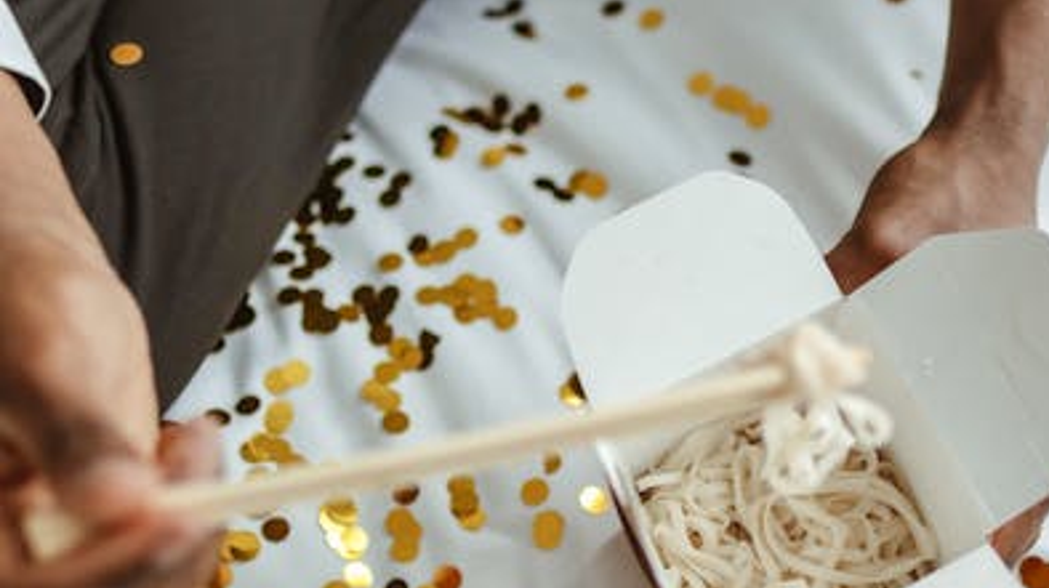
the chopstick seen at (x=496, y=437) real-world length: 9 inches
estimated depth of the white takeout box seen at (x=954, y=435): 38 inches
